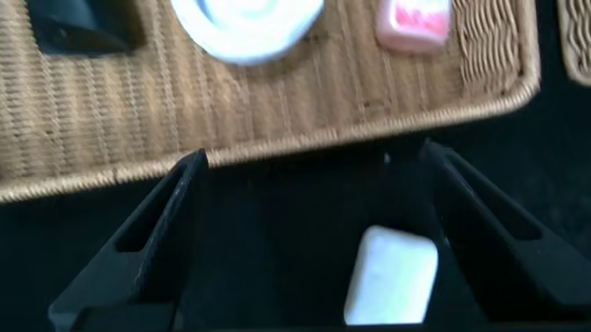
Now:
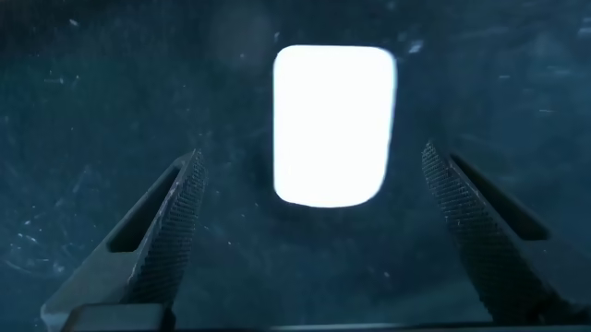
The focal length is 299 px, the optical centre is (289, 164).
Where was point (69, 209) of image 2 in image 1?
[190, 300]
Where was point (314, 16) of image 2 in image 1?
[391, 211]
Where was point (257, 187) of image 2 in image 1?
[327, 313]
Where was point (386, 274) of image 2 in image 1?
out of view
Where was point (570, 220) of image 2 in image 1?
out of view
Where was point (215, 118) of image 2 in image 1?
[314, 259]
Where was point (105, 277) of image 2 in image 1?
on the gripper
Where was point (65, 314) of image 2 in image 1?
on the gripper
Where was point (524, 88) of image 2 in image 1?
hidden
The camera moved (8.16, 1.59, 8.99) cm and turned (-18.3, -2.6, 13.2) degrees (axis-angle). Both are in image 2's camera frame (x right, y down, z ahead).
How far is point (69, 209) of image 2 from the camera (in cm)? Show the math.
In image 1: (190, 300)
Lens distortion: small
Corrected for the turn = (190, 300) rotated by (18.3, 2.6, -13.2) degrees = (233, 211)
Disparity in x = 233 − 69 = 164 px
Pixels from centre = 233 − 289 = -56 px
Depth = (focal length × move right − pixels from centre × move ahead) ÷ disparity = (299 × 8.16 − (-56) × 8.99) ÷ 164 = (2439.84 − (-503.44)) ÷ 164 = 2943.28 ÷ 164 = 17.9 cm
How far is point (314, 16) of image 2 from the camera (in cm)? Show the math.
In image 1: (391, 211)
Lens distortion: small
Corrected for the turn = (391, 211) rotated by (18.3, 2.6, -13.2) degrees = (405, 88)
Disparity in x = 405 − 314 = 91 px
Pixels from centre = 405 − 289 = 116 px
Depth = (focal length × move right − pixels from centre × move ahead) ÷ disparity = (299 × 8.16 − 116 × 8.99) ÷ 91 = (2439.84 − 1042.84) ÷ 91 = 1397 ÷ 91 = 15.4 cm
